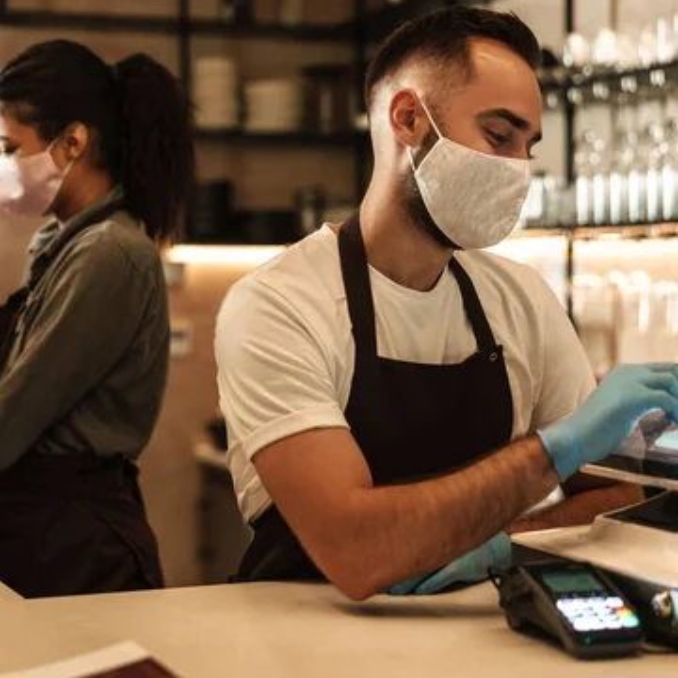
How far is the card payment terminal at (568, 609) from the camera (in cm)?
155.3
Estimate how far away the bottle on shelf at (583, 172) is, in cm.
437.1
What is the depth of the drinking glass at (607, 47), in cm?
430.9
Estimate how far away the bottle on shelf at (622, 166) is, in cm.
419.5
